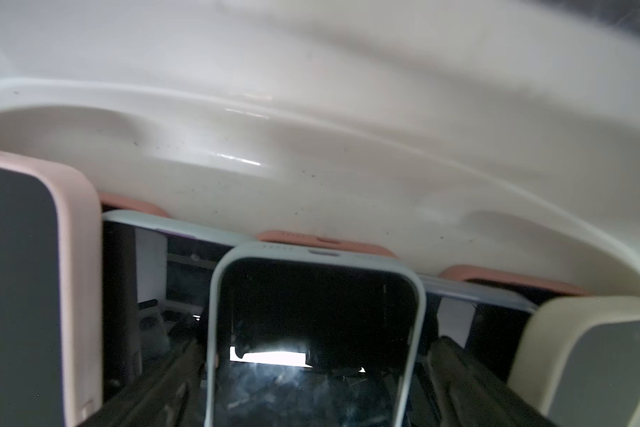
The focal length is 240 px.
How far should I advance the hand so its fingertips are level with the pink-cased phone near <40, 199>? 7 mm
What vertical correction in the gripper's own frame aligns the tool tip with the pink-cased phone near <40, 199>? 57 mm up
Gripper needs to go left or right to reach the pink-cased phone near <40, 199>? left
